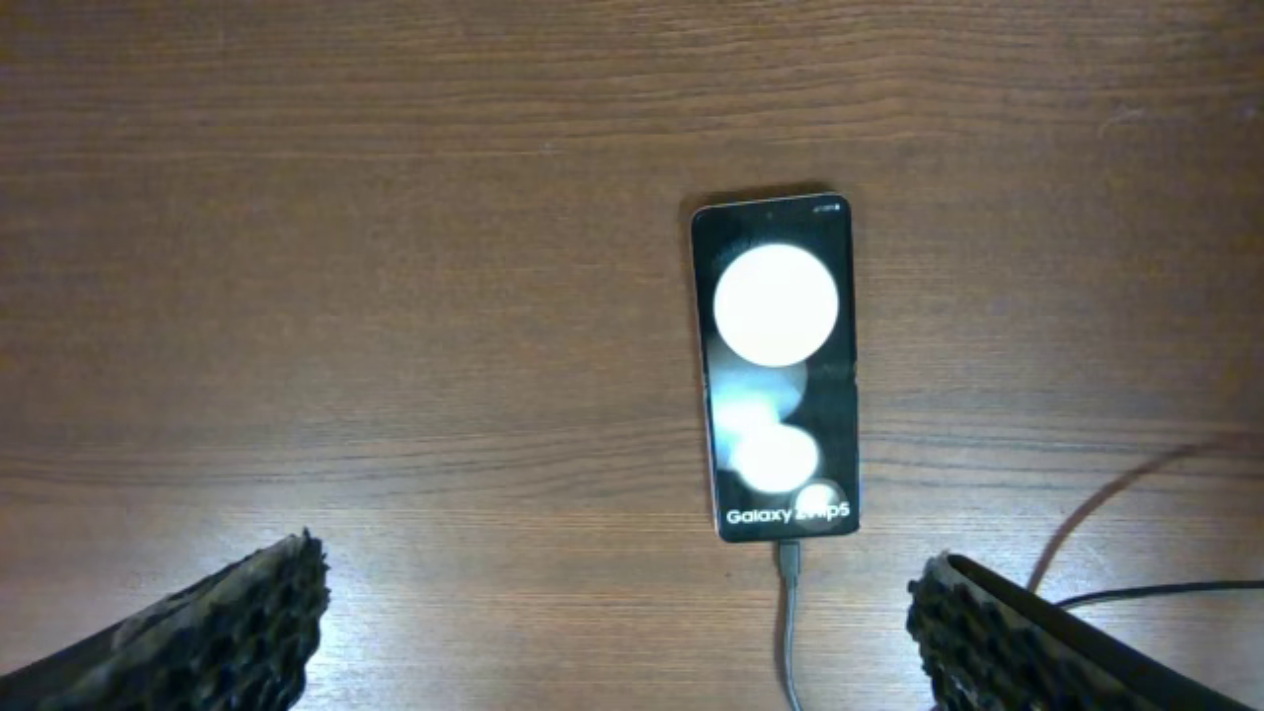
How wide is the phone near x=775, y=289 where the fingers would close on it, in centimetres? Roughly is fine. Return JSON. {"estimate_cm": 7}
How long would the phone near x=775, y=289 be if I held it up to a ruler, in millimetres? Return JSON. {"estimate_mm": 163}
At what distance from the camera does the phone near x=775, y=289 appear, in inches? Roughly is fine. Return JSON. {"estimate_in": 12}
